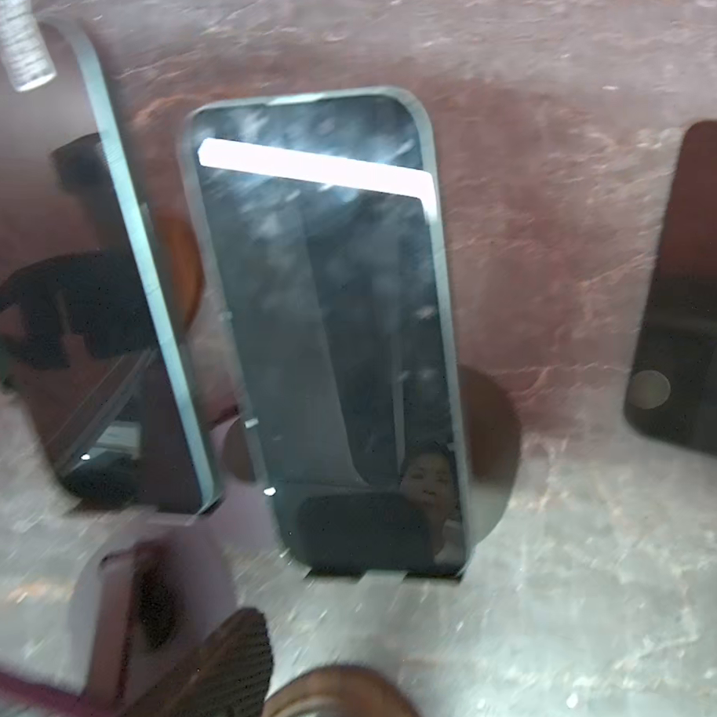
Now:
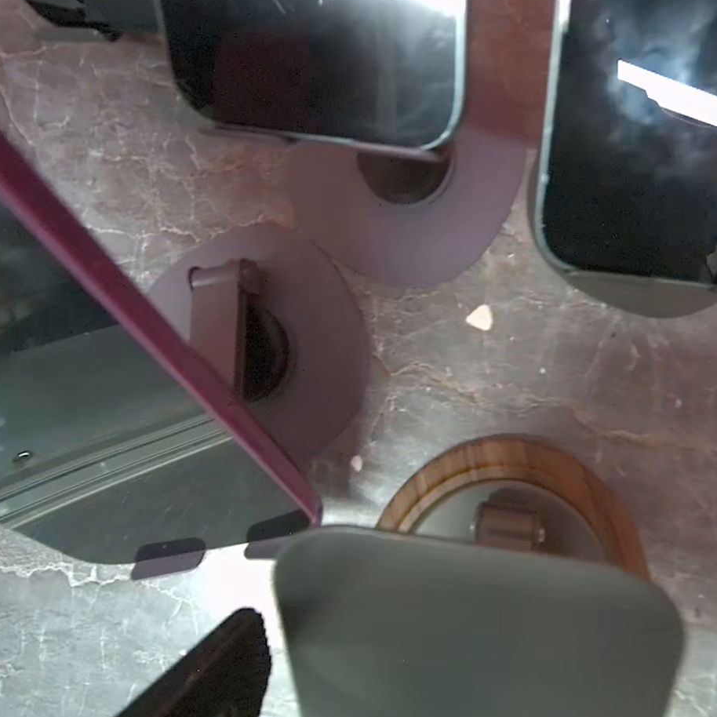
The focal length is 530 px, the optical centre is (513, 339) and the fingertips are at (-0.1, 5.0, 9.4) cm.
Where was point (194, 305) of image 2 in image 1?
[103, 588]
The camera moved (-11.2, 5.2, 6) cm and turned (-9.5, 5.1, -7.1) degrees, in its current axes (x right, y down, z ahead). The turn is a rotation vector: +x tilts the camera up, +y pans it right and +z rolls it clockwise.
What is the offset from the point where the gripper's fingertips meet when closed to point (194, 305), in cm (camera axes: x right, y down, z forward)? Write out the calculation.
In image 1: (103, 588)
Lens distortion: small
With the camera's turn undone = (103, 588) rotated by (9.5, -5.1, 7.1) degrees = (25, 447)
Disparity in x = 25 − 194 = -169 px
Pixels from centre = 25 − 513 = -488 px
Depth = (focal length × move right − pixels from centre × move ahead) ÷ disparity = (530 × (-11.2) − (-488) × 6) ÷ (-169) = (-5936 − (-2928)) ÷ (-169) = -3008 ÷ (-169) = 17.8 cm
Right of the camera = (x − centre x) × depth ÷ focal length = (194 − 513) × 17.8 ÷ 530 = -10.7 cm
Down from the camera = (y − centre y) × depth ÷ focal length = (305 − 339) × 17.8 ÷ 530 = -1.1 cm
From the fingertips = (right, down, depth) − fingertips = (-10.7, -1.1, 17.8) − (-0.1, 5.0, 9.4) = (-10.6, -6.1, 8.4) cm
Would closing now pinch that exact spot? no
